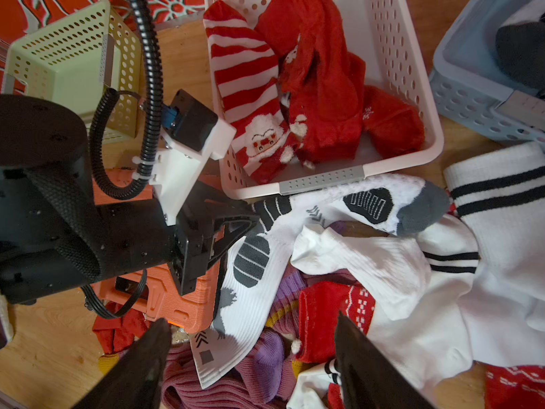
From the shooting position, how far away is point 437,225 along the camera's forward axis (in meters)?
0.249

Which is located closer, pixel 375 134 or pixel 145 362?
pixel 145 362

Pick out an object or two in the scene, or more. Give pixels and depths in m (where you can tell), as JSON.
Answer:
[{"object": "white sock", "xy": [251, 269], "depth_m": 0.278}, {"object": "blue basket", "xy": [464, 91], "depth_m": 0.220}, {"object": "white basket", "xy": [403, 70], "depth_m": 0.240}, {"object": "grey-toed sock", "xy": [531, 54]}]

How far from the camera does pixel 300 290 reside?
11.52 inches

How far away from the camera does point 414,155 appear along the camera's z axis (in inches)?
8.15

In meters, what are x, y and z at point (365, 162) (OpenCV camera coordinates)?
(0.114, -0.050, 0.296)

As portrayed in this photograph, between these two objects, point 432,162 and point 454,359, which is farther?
point 432,162

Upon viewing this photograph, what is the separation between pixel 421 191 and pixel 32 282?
302mm

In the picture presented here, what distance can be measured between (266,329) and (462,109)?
31.9 cm

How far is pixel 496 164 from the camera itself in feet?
0.791

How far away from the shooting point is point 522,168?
23.2 cm

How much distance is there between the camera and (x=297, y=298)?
0.293 metres

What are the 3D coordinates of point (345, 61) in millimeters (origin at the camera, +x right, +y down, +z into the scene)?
(71, -132, 230)

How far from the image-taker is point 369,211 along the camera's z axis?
0.817ft

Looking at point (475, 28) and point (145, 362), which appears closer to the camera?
point (145, 362)

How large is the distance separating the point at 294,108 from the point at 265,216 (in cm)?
12.7

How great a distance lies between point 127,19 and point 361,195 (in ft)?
1.834

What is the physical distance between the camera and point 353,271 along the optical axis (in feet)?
0.821
